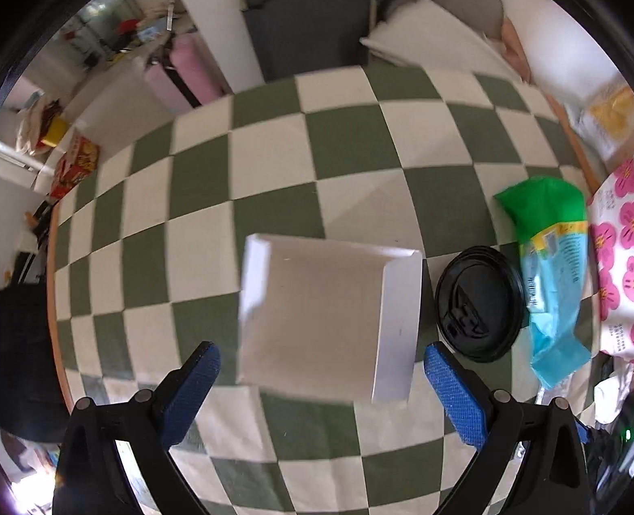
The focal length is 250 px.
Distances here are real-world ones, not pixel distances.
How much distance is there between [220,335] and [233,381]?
0.041 m

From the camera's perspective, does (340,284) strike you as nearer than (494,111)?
Yes

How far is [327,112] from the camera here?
0.210 m

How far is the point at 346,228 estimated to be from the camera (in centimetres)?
19.0

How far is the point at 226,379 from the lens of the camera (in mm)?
181

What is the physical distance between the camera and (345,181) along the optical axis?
0.645 ft

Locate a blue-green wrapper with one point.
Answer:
(553,279)

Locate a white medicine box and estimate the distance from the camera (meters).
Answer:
[327, 316], 0.106 meters

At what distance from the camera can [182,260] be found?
0.201 m

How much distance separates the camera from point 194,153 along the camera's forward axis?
219 mm

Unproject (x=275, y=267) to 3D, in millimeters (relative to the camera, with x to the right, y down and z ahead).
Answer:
(-19, 4, 112)

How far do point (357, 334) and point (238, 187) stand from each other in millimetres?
165

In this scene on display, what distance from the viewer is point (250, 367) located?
0.107 m

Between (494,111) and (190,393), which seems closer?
(190,393)

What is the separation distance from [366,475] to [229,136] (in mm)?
347

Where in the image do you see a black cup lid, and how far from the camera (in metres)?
(479, 303), 0.162 metres

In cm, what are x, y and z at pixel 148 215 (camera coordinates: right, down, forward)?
(-17.6, -4.7, 21.5)

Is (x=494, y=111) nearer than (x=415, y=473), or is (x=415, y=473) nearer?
(x=415, y=473)

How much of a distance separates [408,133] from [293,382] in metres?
0.220

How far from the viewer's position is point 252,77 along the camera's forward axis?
0.812 m

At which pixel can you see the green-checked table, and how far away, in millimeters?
(278, 166), 205 millimeters
